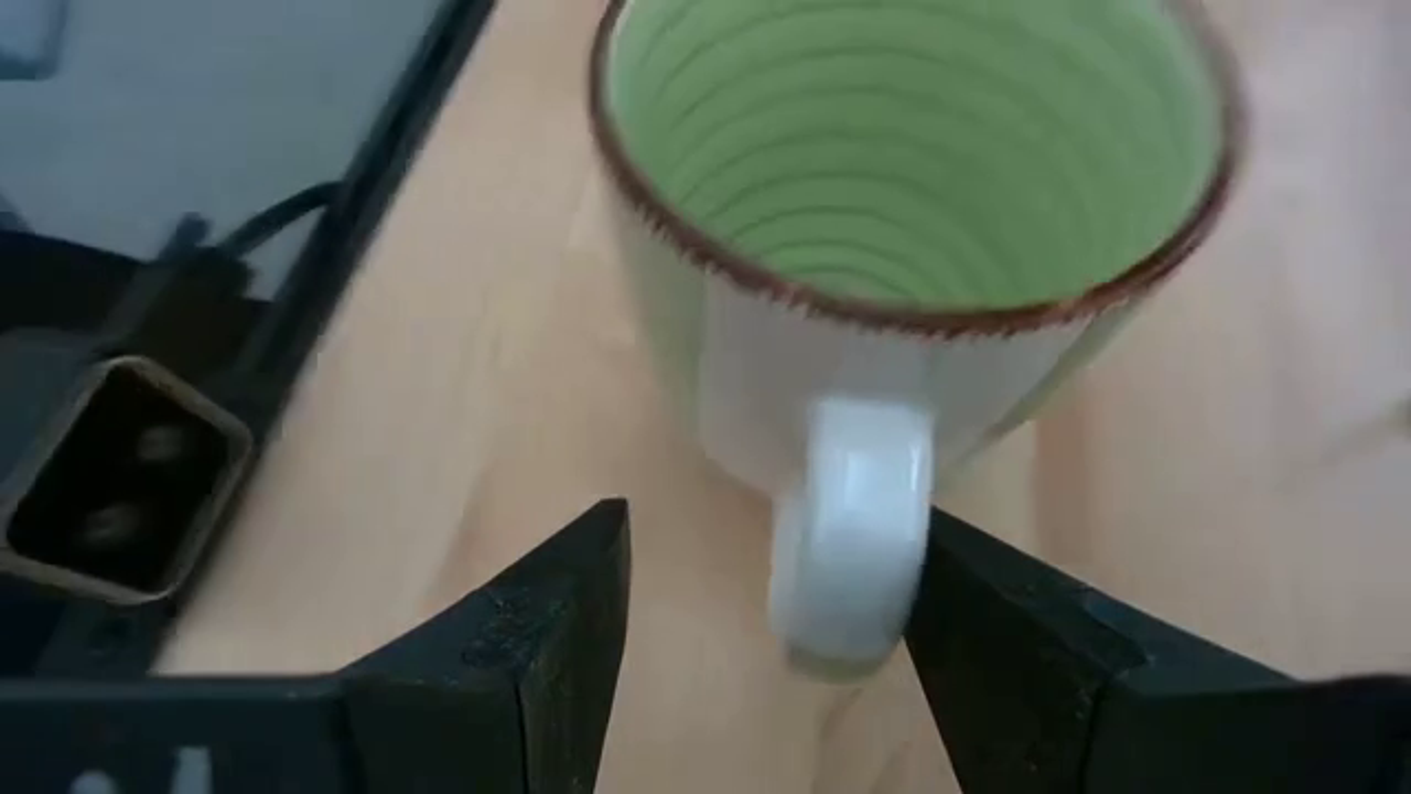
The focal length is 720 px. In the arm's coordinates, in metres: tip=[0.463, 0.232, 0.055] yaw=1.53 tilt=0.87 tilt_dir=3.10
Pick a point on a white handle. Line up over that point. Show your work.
White handle: pixel (849, 530)
Going straight down, the gripper lands at: (745, 614)
Gap right in the picture ≈ 0.006 m
Gap up in the picture ≈ -0.011 m (measured in the arm's xy plane; from this camera angle, the point appears above the landing spot)
Picture right, in the arm's axes = (cos(yaw), sin(yaw)) = (cos(1.53), sin(1.53)) = (0.041, 0.999)
Picture up, in the arm's axes = (-sin(yaw), cos(yaw)) = (-0.999, 0.041)
Move = gap right * picture right + gap up * picture up = 0.006 * (0.041, 0.999) + (-0.011) * (-0.999, 0.041) = (0.011, 0.006) m
Goal = tip + move = (0.463, 0.232) + (0.011, 0.006) = (0.474, 0.238) m
Distance to move = sqrt(0.011^2 + 0.006^2) = 0.013 m
Lined up to begin with (within 0.02 m)? 0.013 < 0.02, so yes
